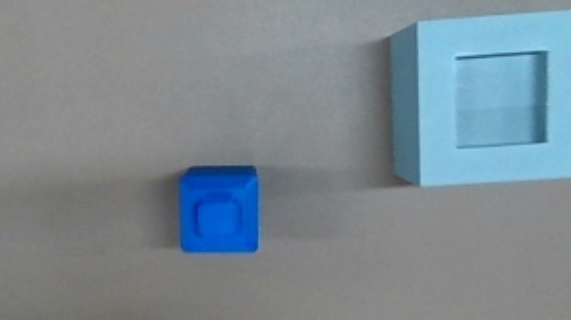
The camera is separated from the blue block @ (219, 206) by 0.41 meters.
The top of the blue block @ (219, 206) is 0.08 meters above the work surface.
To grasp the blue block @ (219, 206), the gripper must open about 0.05 meters.
